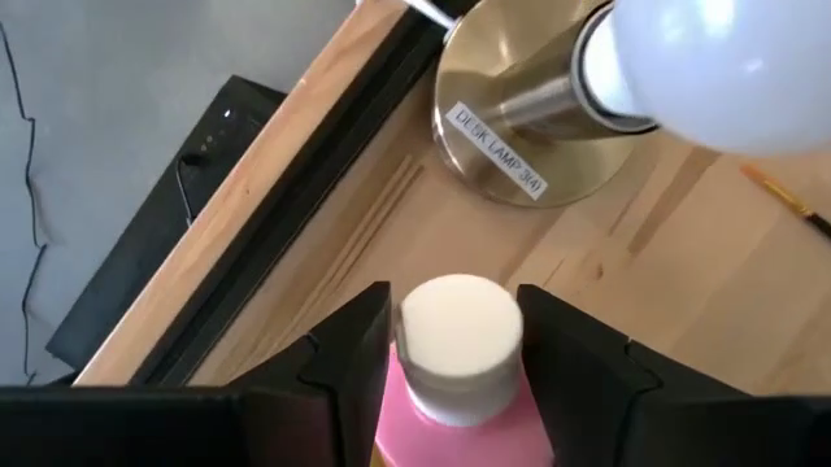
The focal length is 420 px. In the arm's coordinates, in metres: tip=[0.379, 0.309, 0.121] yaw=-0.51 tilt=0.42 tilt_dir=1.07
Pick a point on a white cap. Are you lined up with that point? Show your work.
White cap: at (460, 331)
Spot straight below the gripper: (457, 309)
Error right in the image ~ -0.001 m
Error up in the image ~ -0.002 m
Image right, in the arm's axes = (cos(yaw), sin(yaw)) = (cos(-0.51), sin(-0.51)) = (0.873, -0.488)
Image up, in the arm's axes = (-sin(yaw), cos(yaw)) = (0.488, 0.873)
Move = error right * image right + error up * image up = -0.001 * (0.873, -0.488) + (-0.002) * (0.488, 0.873) = (-0.002, -0.001) m
New position = tip + move = (0.379, 0.309) + (-0.002, -0.001) = (0.377, 0.308) m
Length of the move = sqrt((-0.002)**2 + (-0.001)**2) = 0.002 m
Lined up (within 0.02 m)? 0.002 < 0.02, so yes
